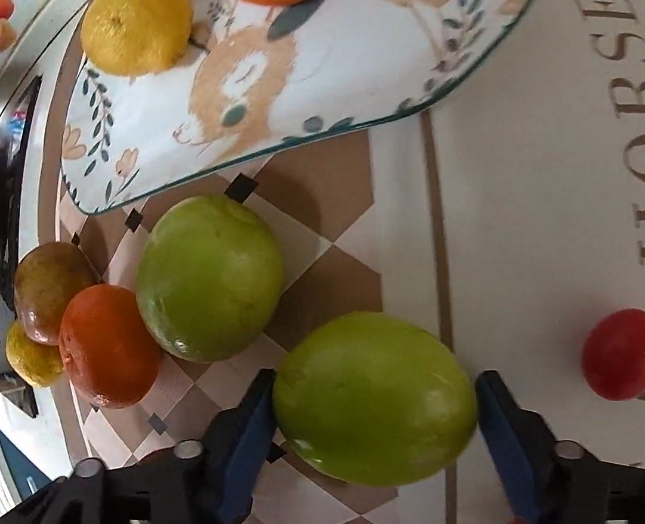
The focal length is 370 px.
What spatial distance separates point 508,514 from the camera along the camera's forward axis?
0.108 metres

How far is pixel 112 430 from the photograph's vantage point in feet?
0.706

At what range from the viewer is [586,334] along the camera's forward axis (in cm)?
10.0

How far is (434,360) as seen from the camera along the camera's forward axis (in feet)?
0.303

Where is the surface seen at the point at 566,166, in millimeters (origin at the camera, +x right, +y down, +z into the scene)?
(83, -35, 104)

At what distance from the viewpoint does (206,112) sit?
162mm

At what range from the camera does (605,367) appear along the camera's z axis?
0.269 ft

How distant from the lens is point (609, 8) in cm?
9.0

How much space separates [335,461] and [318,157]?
0.363 ft

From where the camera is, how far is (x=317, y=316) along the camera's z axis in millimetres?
144

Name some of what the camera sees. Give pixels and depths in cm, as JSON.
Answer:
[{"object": "yellow citrus fruit", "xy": [137, 24], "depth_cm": 13.1}, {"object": "shiny small red fruit", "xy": [625, 354], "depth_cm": 7.7}]

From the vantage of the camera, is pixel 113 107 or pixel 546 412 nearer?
pixel 546 412

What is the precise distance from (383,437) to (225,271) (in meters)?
0.066

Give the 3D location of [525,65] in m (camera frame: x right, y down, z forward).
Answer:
(0.073, -0.076, 0.109)

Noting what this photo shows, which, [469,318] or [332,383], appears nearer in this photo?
[332,383]

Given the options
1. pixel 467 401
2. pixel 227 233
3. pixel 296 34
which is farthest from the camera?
pixel 296 34

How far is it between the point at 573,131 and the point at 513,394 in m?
0.098

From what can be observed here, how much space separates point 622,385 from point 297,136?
0.131 m
